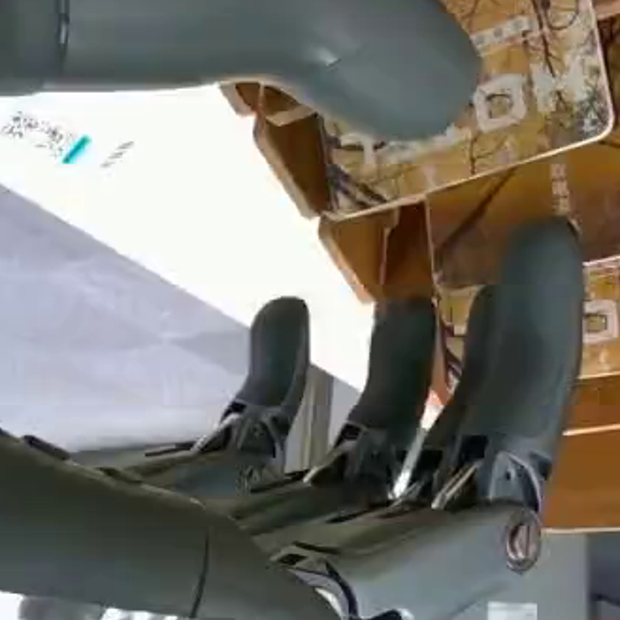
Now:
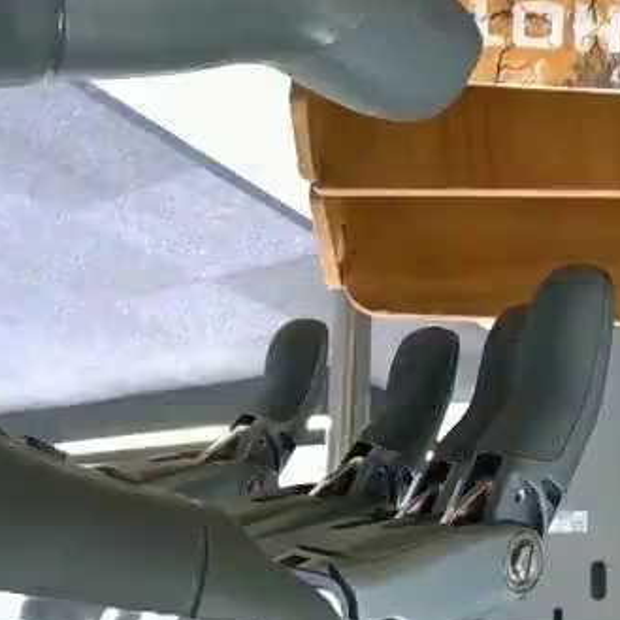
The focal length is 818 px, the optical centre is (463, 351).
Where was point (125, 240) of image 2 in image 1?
[88, 299]
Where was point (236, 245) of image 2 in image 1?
[198, 311]
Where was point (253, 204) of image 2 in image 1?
hidden
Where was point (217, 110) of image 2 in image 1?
[187, 255]
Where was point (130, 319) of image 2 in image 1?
[88, 376]
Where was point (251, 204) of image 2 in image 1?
hidden
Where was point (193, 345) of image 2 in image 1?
[150, 404]
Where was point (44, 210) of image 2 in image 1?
[8, 266]
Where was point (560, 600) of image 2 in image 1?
out of view
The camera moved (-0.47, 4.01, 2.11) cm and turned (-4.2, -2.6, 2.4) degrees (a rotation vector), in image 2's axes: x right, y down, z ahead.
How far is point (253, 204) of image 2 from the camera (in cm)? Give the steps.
In image 1: hidden, so can't triangulate
Estimated depth ≈ 204.2 cm
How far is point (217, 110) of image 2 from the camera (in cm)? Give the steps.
In image 1: (187, 255)
Lens distortion: small
Without the rotation = (187, 255) rotated by (4.2, 2.6, -2.4) degrees = (220, 206)
Shift in y = 206 − 110 = 96 px
Pixels from centre = 206 − 351 = -145 px
Depth = (focal length × move down − pixels from centre × move ahead) / shift = (818 × 4.01 − (-145) × 2.11) / 96 = (3280.18 − (-305.95)) / 96 = 3586.13 / 96 = 37.4 cm
